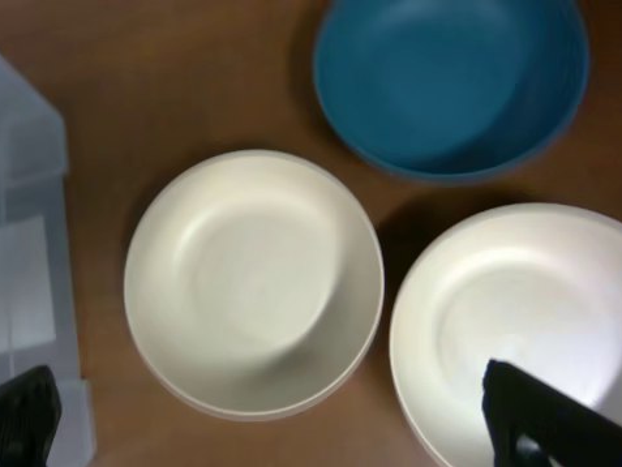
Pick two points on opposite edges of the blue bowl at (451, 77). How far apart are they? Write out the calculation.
Real span ≈ 19.5 cm
Edge pixels: (317, 90), (583, 90)
Span in pixels = 583 - 317 = 266 px
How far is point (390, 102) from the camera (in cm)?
38.1
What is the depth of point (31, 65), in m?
0.463
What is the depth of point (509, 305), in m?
0.331
